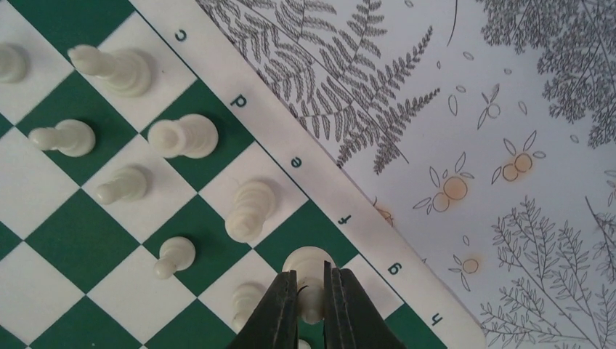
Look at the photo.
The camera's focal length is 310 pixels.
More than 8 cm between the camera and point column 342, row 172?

yes

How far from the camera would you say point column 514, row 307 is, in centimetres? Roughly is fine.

17 cm from the camera.

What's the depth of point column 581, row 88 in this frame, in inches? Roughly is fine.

6 in, roughly.

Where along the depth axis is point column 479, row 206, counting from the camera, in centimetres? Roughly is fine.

Its depth is about 16 cm.

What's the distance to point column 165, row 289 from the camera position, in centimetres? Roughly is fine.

Roughly 15 cm.

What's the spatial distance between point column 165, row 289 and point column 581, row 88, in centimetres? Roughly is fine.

23 cm or so.

